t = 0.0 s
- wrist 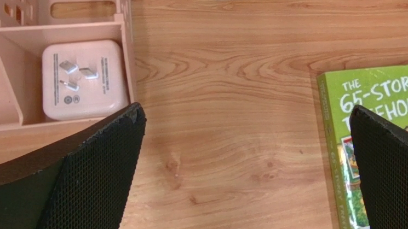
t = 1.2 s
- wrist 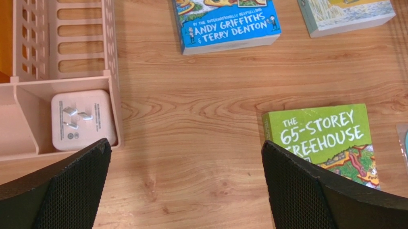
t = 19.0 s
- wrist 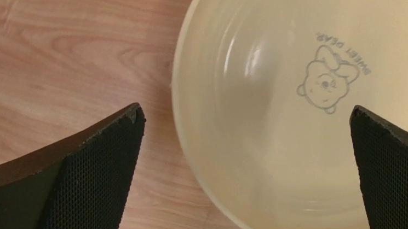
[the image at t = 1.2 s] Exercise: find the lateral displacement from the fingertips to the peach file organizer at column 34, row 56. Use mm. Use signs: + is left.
+164
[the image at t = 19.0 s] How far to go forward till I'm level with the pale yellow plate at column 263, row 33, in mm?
80
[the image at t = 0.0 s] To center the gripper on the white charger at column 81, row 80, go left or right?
left
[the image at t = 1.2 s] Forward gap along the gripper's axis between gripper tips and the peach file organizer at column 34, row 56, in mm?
143
